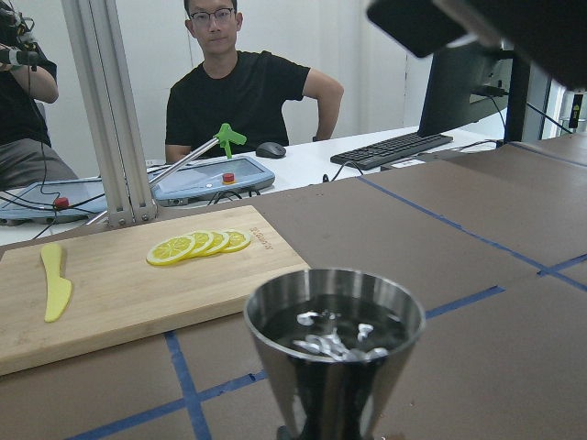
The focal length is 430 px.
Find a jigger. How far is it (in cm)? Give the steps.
Location: (331, 399)
Edge pixels: (259, 354), (409, 354)
Apparent size = 409 - 259 = 150 px
True size ~ 3.8 cm
Depth = focal length * true size / apparent size = 430 * 3.8 / 150 = 10.9 cm
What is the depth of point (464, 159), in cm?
88.2
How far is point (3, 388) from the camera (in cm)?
34.4
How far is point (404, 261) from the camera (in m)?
0.504
